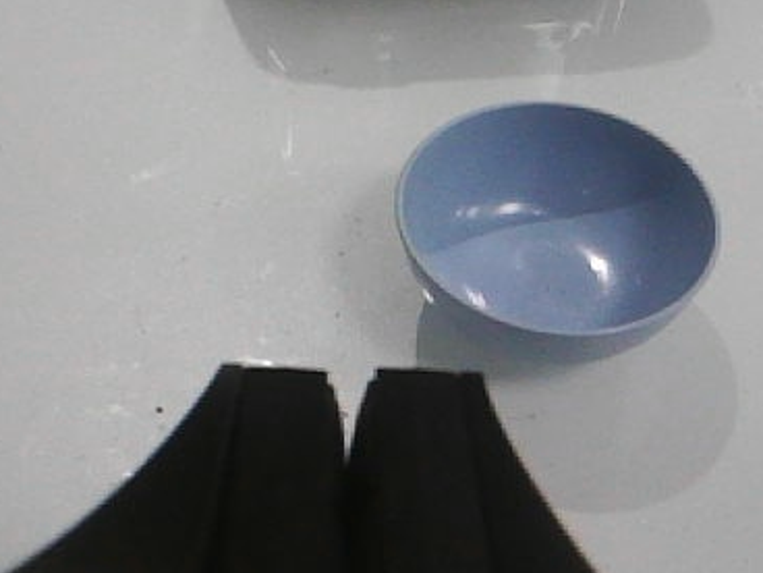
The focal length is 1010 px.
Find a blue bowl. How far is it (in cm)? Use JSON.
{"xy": [550, 221], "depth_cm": 48.7}
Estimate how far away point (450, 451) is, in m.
0.10
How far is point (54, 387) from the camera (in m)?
0.43
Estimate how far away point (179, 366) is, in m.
0.44
